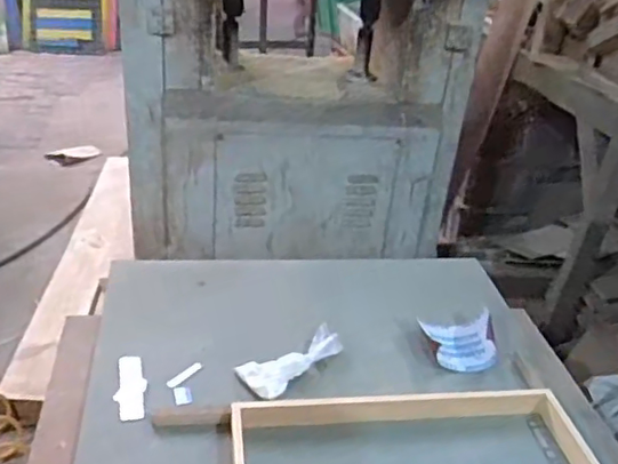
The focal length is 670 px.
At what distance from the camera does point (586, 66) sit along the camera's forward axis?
5.033 ft

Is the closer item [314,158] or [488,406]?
[488,406]

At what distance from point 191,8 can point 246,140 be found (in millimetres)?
303

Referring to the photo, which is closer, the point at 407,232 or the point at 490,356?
the point at 490,356

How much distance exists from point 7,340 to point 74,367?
32.14 inches

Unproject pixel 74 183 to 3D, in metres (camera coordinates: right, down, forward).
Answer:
(-0.813, -0.162, 2.354)

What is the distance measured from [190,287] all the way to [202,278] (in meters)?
0.028

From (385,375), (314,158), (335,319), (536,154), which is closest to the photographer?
(385,375)

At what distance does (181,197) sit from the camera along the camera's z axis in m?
1.623

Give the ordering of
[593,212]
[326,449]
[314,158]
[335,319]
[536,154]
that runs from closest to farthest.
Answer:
1. [326,449]
2. [335,319]
3. [593,212]
4. [314,158]
5. [536,154]

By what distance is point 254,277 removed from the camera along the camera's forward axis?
1.053 m

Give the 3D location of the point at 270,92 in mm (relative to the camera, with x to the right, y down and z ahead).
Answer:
(-90, -320, 1594)

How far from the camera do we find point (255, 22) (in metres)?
2.184

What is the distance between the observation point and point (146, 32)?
146.0 centimetres

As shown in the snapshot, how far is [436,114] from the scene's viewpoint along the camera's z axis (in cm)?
163.7

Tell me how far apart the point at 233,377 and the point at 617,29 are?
1.114m

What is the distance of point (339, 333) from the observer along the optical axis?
92.7cm

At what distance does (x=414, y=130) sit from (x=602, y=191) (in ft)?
1.483

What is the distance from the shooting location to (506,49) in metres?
1.827

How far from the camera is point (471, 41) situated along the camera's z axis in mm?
1594

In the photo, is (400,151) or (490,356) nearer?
(490,356)

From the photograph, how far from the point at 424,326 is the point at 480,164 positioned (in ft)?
3.998

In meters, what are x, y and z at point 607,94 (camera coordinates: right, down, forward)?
(0.645, -0.293, 1.476)
